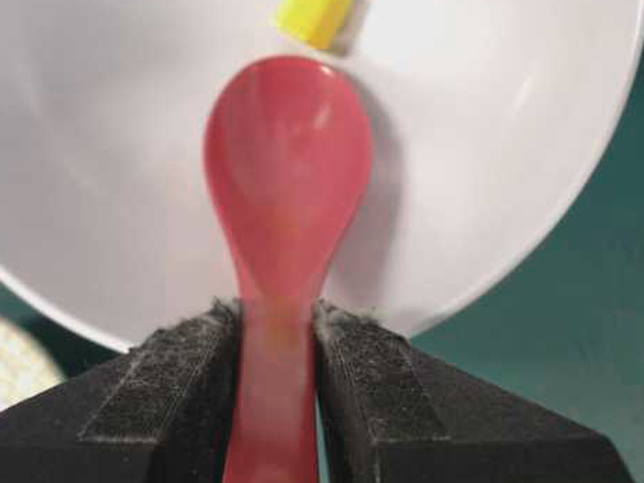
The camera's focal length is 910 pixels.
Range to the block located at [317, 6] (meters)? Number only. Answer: 0.202
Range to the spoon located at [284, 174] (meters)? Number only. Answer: 0.192
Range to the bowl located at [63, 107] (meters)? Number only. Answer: 0.207
